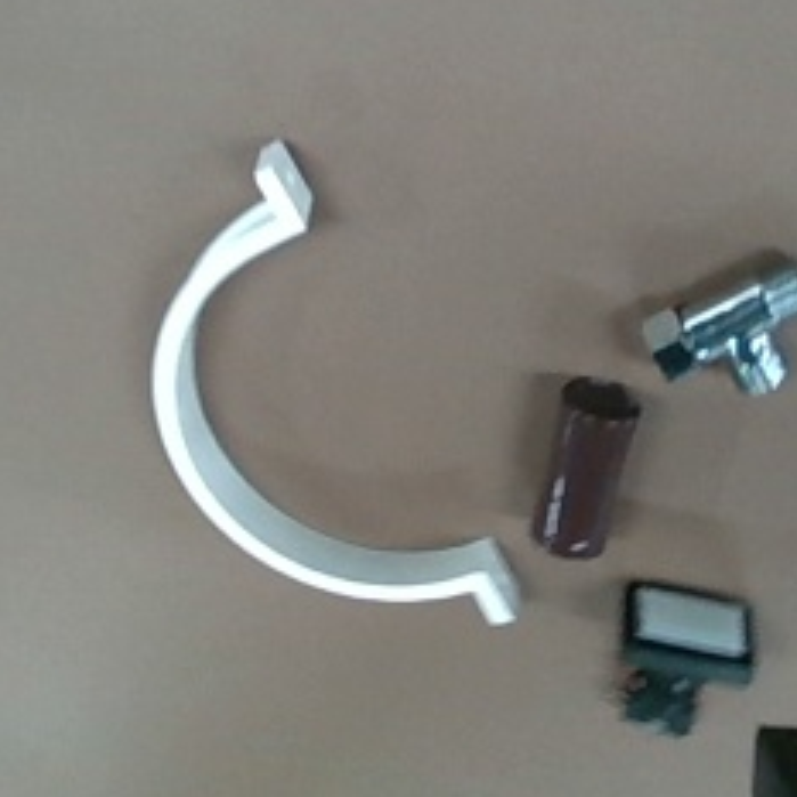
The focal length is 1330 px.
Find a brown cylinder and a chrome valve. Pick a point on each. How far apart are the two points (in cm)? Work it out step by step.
Brown cylinder: pixel (586, 466), depth ≈ 46.5 cm
Chrome valve: pixel (733, 326), depth ≈ 44.6 cm
Offset across the image ≈ 6.9 cm
Depth offset = 46.5 - 44.6 = 1.9 cm
Distance = sqrt(offset across the image^2 + depth offset^2) = sqrt(6.9^2 + 1.9^2) = 7.2 cm
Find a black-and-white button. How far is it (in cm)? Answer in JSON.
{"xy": [678, 641], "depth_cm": 49.0}
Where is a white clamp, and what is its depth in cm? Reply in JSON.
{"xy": [200, 446], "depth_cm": 49.5}
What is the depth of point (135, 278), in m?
0.48
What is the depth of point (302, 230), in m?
0.45
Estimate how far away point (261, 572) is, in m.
0.53
